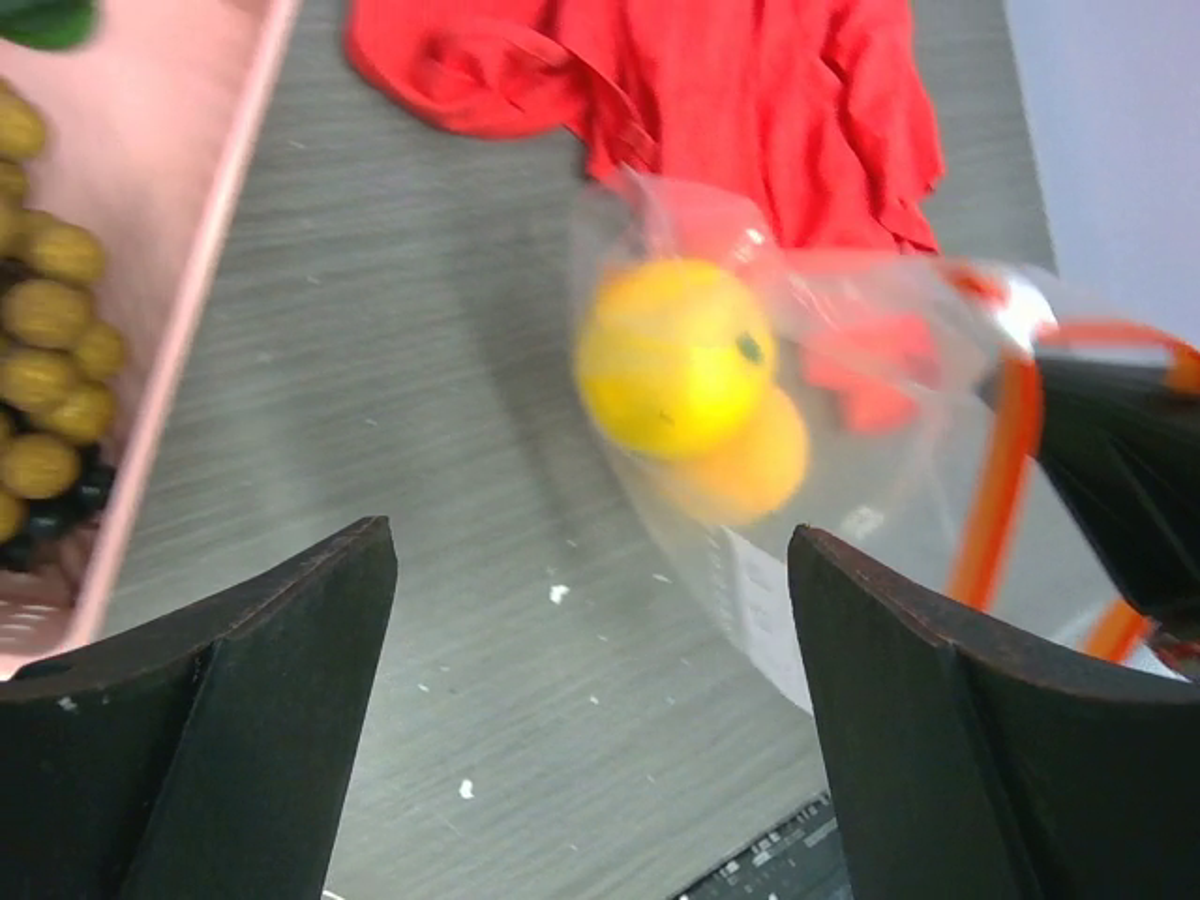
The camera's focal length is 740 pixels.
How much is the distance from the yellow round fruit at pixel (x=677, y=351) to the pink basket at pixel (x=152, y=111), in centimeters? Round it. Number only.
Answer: 25
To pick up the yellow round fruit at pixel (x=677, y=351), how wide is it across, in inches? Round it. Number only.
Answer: 3
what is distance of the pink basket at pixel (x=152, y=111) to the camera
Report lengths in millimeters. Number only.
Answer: 308
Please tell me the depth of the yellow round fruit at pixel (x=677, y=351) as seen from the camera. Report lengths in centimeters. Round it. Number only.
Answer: 27
